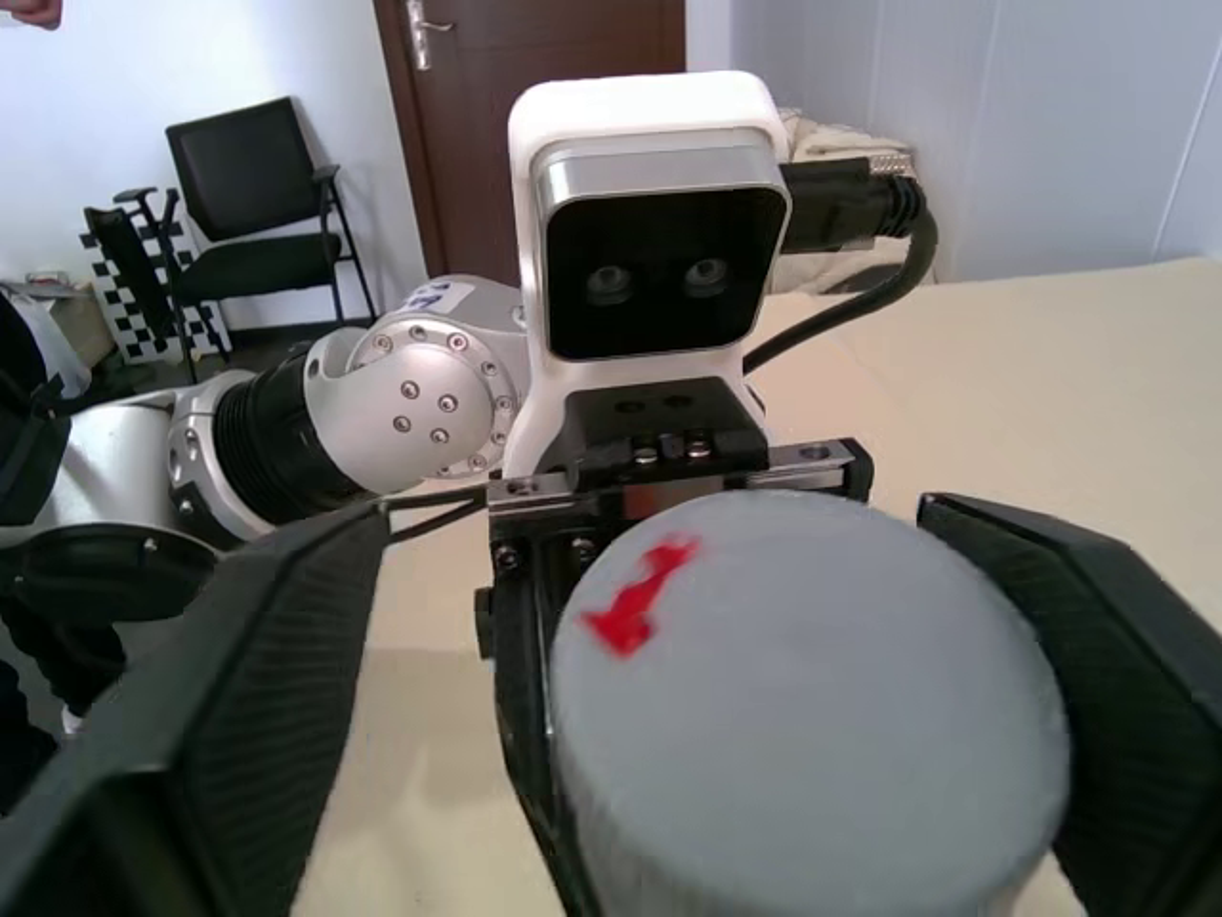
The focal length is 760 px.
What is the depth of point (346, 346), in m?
0.23
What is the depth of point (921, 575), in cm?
8.0
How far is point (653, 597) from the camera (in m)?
0.08
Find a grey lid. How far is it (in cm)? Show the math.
Position in the image: (829, 736)
Edges: (552, 704), (1060, 704)
Size in pixels = 1060 - 552 = 508 px
Actual size ≈ 4.8 cm
Distance from the camera = focal length × actual size / size in pixels = 760 × 4.8 / 508 = 7.2 cm
